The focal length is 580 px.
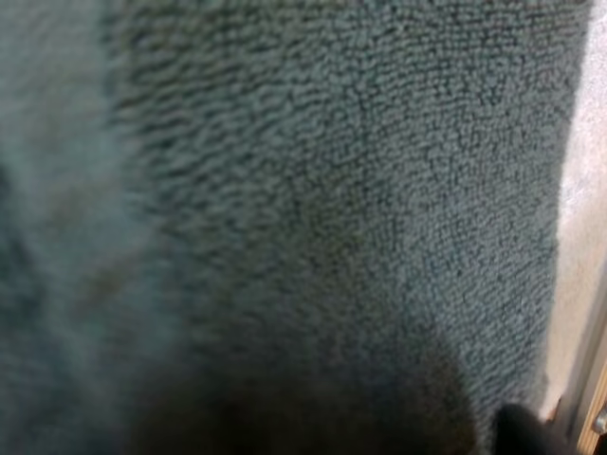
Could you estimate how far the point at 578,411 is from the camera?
0.407 m

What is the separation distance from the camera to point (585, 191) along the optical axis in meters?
0.274

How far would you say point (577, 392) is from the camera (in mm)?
403

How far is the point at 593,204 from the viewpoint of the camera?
292 millimetres

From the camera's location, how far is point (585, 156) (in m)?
0.256
